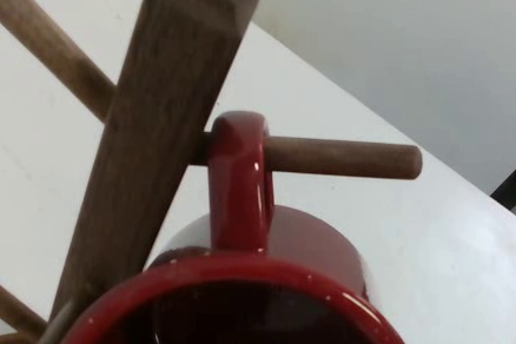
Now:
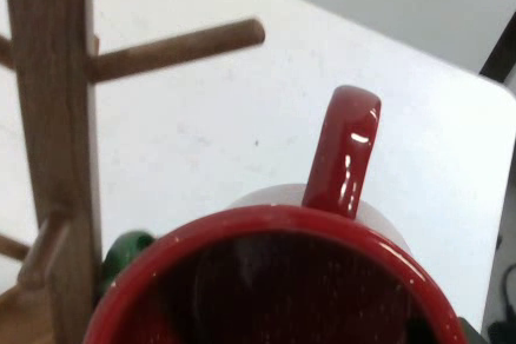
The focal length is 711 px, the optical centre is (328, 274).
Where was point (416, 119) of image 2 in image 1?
[443, 241]
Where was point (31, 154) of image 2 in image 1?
[83, 223]
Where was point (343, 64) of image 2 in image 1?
hidden
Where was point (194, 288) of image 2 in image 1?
out of view
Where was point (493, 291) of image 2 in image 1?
out of view
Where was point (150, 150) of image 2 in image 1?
hidden
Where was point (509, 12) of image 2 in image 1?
out of view
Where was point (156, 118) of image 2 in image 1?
hidden
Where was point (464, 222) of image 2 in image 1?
out of view
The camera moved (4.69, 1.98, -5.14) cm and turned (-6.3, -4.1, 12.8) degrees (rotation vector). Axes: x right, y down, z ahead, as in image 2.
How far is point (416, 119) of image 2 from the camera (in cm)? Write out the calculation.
Same point in image 1: (443, 241)
Lens distortion: small
Corrected for the turn = (443, 241) rotated by (6.3, 4.1, -12.8) degrees = (478, 130)
Parallax in x = 478 − 416 = 62 px
Pixels from centre = 478 − 328 = 150 px
Depth = (focal length × move right − pixels from centre × move ahead) / parallax = (711 × 4.69 − 150 × (-5.14)) / 62 = (3334.59 − (-771)) / 62 = 4105.59 / 62 = 66.2 cm
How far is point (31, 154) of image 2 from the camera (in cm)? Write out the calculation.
Same point in image 1: (83, 223)
Lens distortion: small
Corrected for the turn = (83, 223) rotated by (6.3, 4.1, -12.8) degrees = (122, 196)
Parallax in x = 122 − 31 = 91 px
Pixels from centre = 122 − 328 = -206 px
Depth = (focal length × move right − pixels from centre × move ahead) / parallax = (711 × 4.69 − (-206) × (-5.14)) / 91 = (3334.59 − 1058.84) / 91 = 2275.75 / 91 = 25.0 cm
